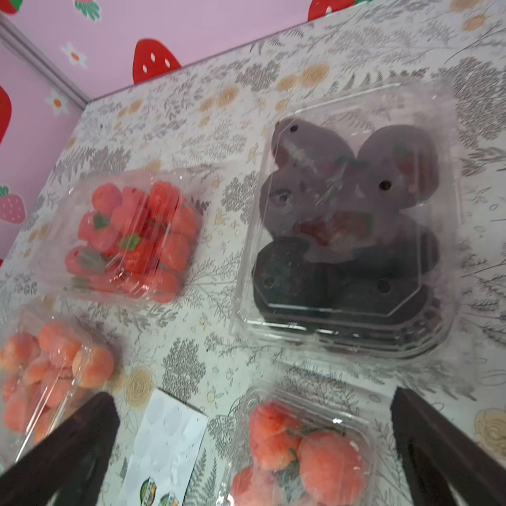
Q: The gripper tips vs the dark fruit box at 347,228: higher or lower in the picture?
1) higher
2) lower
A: 2
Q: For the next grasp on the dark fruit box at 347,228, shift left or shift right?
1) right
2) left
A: 1
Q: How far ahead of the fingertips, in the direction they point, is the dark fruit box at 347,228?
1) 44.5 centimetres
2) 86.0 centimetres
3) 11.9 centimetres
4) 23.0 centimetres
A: 3
